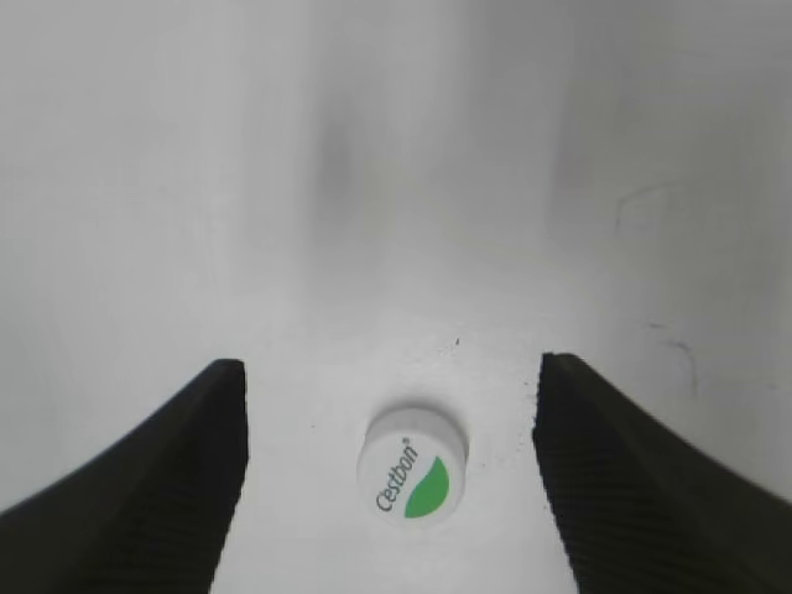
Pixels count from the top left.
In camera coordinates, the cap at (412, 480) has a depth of 0.18 meters.
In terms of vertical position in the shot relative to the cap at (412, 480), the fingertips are further up.
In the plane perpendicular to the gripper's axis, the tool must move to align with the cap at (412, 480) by 0.01 meters to the right and 0.05 meters down.
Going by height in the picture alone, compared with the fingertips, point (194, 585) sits lower.
